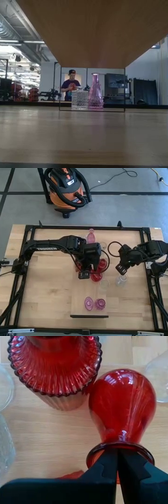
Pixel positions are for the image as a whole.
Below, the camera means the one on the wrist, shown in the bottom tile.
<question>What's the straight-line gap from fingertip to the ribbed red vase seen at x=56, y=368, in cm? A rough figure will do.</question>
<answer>roughly 7 cm</answer>
